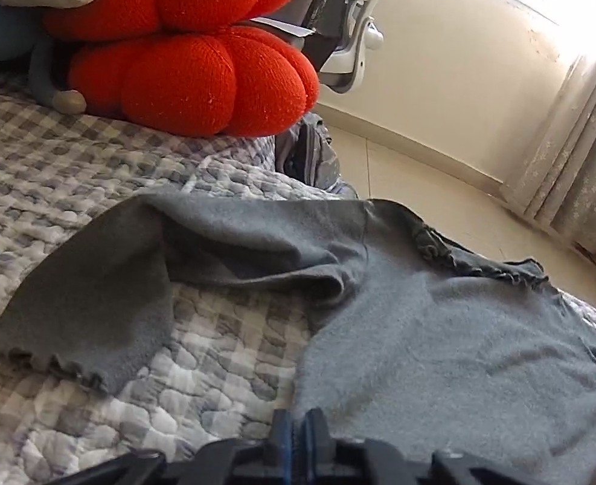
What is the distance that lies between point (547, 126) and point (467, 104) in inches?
17.27

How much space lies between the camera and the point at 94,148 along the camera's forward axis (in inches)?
17.27

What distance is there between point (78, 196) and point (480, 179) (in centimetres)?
230.2

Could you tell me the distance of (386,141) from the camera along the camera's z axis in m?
2.31

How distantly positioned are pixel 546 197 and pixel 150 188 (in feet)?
7.25

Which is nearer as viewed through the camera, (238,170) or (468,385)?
(468,385)

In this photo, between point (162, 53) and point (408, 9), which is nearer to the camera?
point (162, 53)

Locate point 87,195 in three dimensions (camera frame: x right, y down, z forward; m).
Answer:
(-0.186, -0.047, 0.371)

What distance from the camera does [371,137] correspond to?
90.86 inches

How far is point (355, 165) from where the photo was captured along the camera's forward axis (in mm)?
1910

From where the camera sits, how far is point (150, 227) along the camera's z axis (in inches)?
10.15

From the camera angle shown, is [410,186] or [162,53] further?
[410,186]

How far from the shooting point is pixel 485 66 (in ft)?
6.81

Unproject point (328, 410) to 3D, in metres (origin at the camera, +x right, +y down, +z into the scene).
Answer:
(0.017, 0.092, 0.236)

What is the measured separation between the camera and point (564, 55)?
1958 mm

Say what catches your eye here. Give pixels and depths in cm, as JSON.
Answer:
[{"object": "sweater", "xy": [452, 346], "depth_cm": 32.9}]

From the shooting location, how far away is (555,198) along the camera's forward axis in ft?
6.77

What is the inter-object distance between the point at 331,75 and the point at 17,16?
86.9 cm
